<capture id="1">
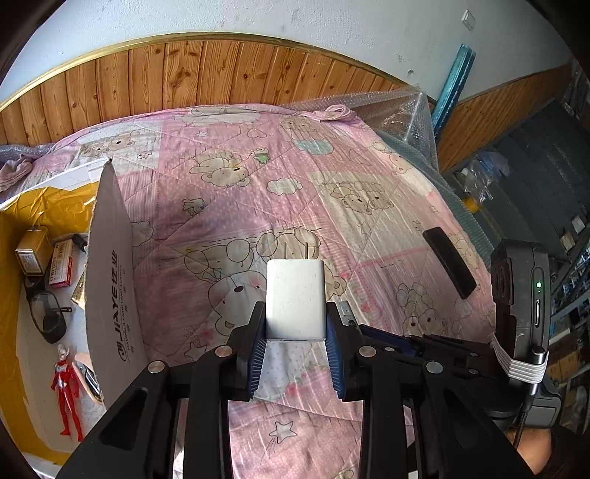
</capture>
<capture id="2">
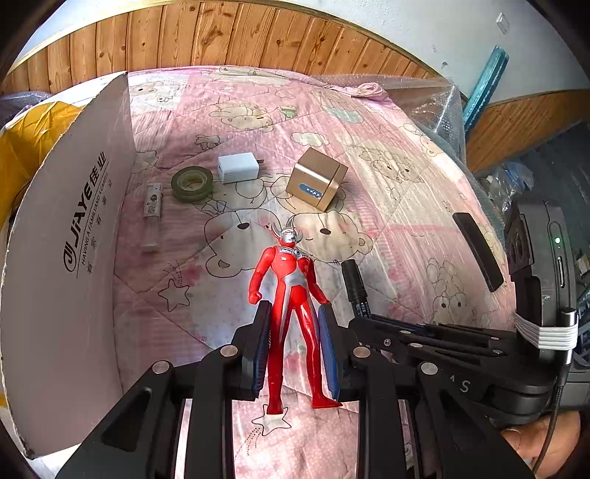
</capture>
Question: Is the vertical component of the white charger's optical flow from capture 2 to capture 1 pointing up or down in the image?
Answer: down

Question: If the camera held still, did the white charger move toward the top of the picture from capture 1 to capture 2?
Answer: yes

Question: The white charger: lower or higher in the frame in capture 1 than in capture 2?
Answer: lower

